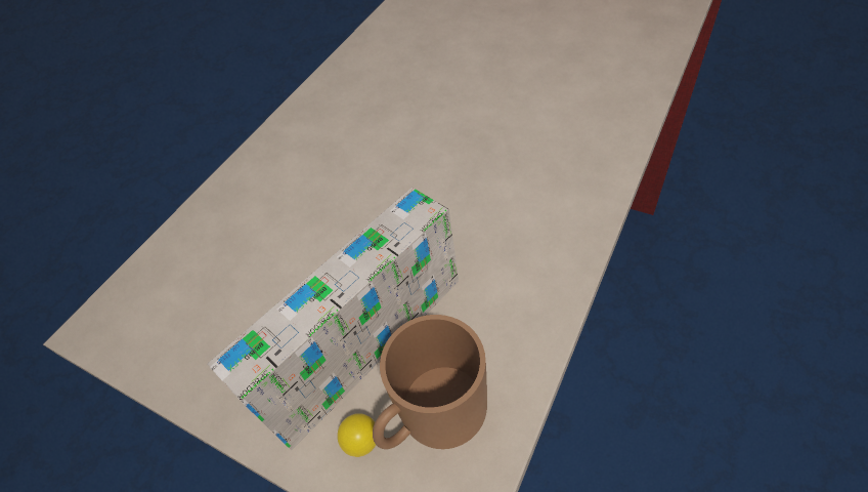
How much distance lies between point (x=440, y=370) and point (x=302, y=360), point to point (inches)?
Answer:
6.3
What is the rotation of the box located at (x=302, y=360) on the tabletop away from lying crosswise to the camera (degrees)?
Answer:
48
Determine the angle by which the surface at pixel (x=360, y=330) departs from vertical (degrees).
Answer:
0
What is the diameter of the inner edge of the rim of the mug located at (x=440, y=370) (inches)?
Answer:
3.3
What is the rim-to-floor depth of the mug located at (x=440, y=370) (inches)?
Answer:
3.9
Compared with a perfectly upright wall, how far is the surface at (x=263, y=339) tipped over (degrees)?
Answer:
90
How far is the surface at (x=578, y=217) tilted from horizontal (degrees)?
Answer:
0
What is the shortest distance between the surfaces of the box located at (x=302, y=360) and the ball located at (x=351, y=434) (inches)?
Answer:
1.1
